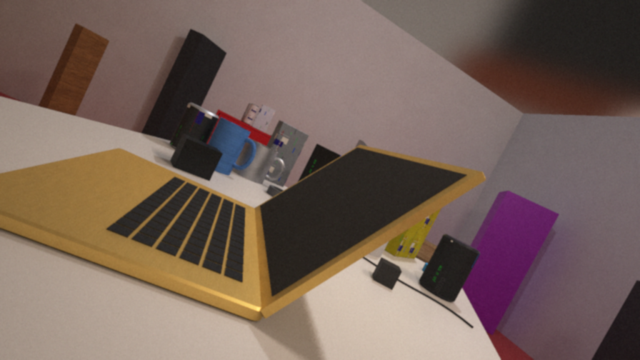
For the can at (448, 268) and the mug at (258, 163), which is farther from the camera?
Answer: I'd go with the mug.
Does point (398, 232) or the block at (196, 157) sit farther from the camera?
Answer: The block at (196, 157), by depth.
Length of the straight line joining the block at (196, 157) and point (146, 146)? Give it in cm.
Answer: Looks like 12 cm.
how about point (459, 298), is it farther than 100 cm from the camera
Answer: No
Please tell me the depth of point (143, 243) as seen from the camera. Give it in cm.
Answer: It's 28 cm away.
